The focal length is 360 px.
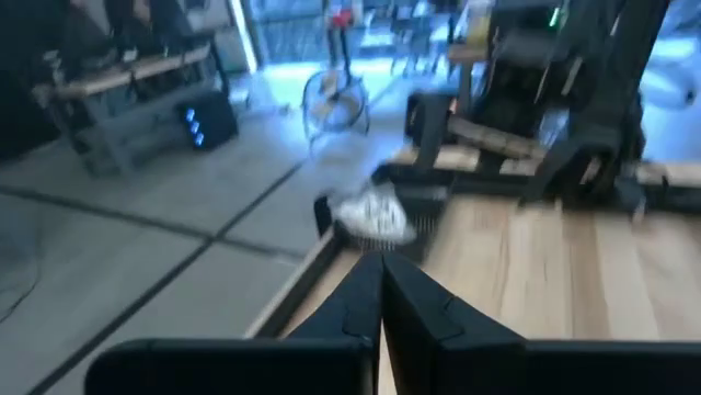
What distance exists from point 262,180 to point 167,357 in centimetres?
292.3

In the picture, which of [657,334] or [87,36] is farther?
[87,36]

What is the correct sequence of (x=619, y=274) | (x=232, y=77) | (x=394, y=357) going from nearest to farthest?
(x=394, y=357), (x=619, y=274), (x=232, y=77)

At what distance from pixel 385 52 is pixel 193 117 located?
234.3 centimetres

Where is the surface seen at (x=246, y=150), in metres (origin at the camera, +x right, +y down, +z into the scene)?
(-1.037, -0.490, 3.475)

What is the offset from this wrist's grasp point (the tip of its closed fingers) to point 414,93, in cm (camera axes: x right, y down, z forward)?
(5.2, -12.6, 24.5)

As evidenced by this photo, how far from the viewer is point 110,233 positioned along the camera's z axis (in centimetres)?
250.0

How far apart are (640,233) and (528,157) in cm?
32.5

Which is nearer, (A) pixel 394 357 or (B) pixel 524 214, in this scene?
(A) pixel 394 357

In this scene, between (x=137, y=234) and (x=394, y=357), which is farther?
(x=137, y=234)

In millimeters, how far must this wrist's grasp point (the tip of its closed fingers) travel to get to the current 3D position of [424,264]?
424

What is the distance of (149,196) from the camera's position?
291.6 centimetres

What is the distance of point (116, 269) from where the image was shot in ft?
6.931

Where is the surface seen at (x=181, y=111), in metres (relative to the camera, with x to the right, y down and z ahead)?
(-1.665, -0.868, 3.423)

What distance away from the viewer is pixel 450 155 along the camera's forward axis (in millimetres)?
792

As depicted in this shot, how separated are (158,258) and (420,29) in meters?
3.508

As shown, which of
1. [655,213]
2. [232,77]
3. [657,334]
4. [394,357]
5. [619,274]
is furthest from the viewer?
[232,77]

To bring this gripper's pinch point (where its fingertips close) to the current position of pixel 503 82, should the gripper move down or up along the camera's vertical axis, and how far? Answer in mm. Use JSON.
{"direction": "up", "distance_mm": 125}

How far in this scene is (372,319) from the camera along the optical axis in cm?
6.3

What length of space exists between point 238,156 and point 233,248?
4.962 feet

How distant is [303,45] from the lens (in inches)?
194.19

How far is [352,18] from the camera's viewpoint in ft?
13.876

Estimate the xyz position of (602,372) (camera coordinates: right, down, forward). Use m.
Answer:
(0.025, 0.017, 0.035)

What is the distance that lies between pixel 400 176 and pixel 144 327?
1.601 metres

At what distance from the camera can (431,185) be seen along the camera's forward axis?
66.1 centimetres

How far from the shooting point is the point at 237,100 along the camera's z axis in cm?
448.7

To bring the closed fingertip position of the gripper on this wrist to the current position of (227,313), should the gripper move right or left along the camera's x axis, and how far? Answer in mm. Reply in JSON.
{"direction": "left", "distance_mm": 606}
